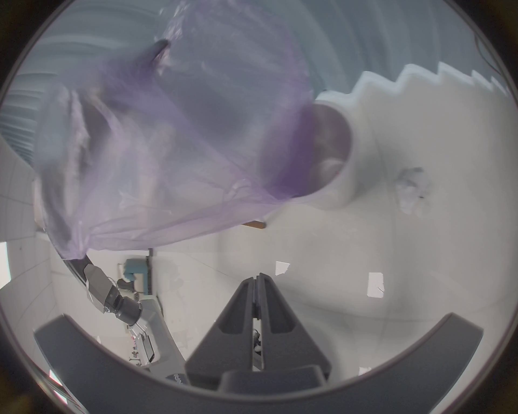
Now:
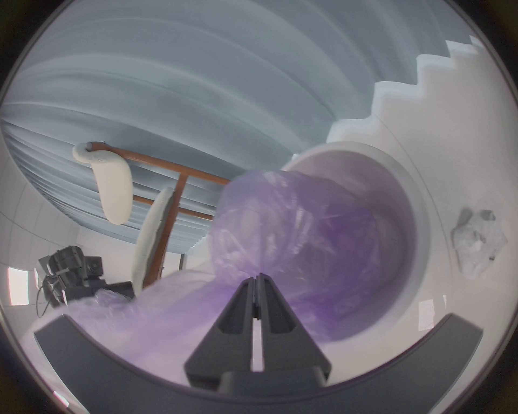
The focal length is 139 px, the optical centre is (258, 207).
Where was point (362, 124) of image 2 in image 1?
[344, 98]
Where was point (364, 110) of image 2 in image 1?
[348, 88]
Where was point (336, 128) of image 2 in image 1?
[324, 95]
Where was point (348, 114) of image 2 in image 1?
[335, 88]
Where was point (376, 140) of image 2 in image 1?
[351, 111]
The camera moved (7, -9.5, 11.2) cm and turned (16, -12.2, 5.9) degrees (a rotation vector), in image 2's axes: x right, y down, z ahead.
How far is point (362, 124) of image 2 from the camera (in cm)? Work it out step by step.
Same point in image 1: (344, 98)
Lens distortion: too large to triangulate
Depth by eye ~ 31.8 cm
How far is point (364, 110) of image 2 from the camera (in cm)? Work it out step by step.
Same point in image 1: (348, 88)
Lens distortion: too large to triangulate
Depth by eye ~ 28.7 cm
